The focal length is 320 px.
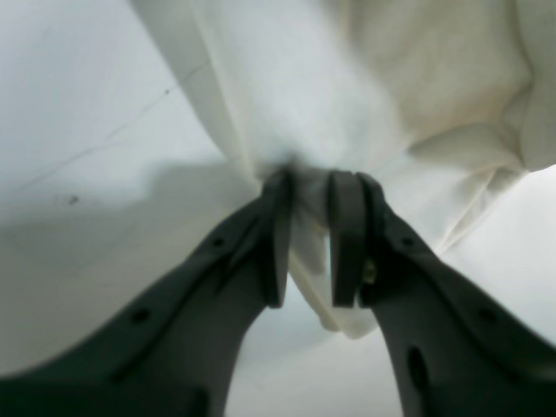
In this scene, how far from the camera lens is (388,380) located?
0.150 meters

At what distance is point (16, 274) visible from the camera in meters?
0.097

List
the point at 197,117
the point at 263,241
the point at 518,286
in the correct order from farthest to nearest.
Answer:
the point at 518,286 → the point at 197,117 → the point at 263,241

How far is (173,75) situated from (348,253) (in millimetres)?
80

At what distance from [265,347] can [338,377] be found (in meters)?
0.040

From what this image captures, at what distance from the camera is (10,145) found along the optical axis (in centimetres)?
9.5

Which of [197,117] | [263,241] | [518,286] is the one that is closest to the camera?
[263,241]

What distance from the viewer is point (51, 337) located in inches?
3.98

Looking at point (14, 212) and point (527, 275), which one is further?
point (527, 275)

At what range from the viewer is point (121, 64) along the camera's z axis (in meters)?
0.101

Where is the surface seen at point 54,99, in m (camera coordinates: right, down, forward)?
(-0.062, -0.031, 0.097)

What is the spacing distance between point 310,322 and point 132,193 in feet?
0.271

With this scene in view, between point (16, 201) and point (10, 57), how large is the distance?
39 millimetres

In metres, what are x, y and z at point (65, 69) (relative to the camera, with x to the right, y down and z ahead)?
(-0.060, -0.039, 0.097)

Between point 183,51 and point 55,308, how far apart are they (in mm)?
88

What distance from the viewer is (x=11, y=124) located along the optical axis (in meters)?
0.095

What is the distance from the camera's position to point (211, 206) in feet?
0.379

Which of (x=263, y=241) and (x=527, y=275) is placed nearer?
(x=263, y=241)

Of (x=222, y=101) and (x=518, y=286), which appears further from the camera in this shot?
(x=518, y=286)

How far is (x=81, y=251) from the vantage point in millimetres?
102

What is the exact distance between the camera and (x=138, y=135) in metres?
0.104

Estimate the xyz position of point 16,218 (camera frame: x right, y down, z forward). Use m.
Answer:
(-0.072, 0.003, 0.097)

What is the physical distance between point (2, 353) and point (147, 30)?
10.3 centimetres
